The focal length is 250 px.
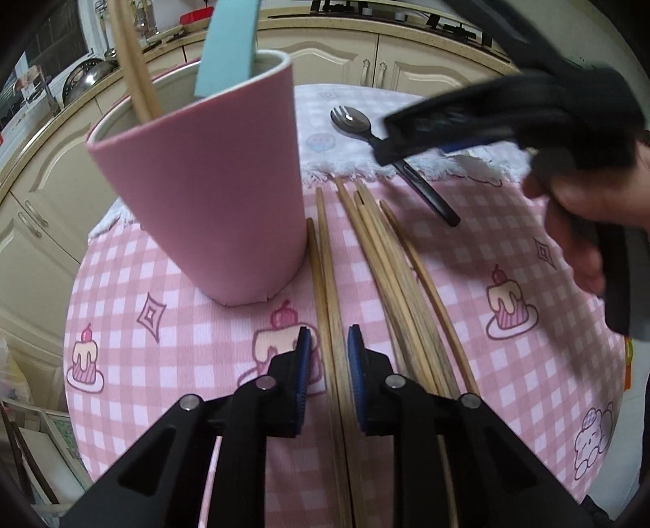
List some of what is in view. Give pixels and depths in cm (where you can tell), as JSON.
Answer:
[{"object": "checked worktop", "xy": [528, 365], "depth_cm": 11.6}, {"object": "pink cup", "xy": [211, 195], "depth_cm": 6.7}, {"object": "pale blue utensil", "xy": [228, 44]}]

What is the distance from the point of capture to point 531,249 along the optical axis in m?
0.158

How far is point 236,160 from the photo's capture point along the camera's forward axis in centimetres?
6.3

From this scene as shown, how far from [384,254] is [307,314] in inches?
2.31

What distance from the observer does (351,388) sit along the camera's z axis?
116mm

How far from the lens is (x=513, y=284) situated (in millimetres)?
143

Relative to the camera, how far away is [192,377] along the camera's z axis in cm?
11.4

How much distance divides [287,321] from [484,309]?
0.397ft

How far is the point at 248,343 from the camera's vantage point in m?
0.125

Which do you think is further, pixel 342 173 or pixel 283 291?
pixel 342 173

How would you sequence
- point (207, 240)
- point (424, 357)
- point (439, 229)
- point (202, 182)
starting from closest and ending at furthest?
point (202, 182) → point (207, 240) → point (424, 357) → point (439, 229)

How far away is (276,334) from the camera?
128 mm

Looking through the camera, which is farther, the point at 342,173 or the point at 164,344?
the point at 342,173

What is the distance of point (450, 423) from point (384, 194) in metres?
0.155

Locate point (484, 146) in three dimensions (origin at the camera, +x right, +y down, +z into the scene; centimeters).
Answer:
(17.9, -14.2, 21.8)

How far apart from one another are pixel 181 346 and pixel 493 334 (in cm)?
18.7

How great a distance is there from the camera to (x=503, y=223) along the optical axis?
169 mm

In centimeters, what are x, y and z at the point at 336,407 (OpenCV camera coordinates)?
(0.4, 6.7, 11.0)
